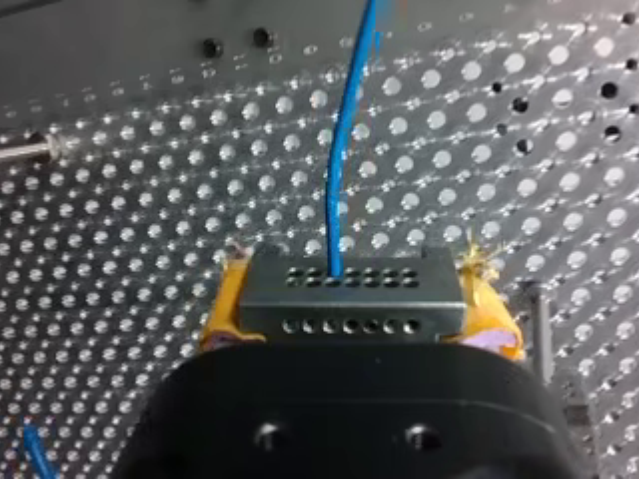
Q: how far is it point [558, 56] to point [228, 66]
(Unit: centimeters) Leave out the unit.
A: 17.0
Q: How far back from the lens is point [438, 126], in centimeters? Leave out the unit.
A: 30.3
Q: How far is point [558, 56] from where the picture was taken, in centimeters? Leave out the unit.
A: 27.7
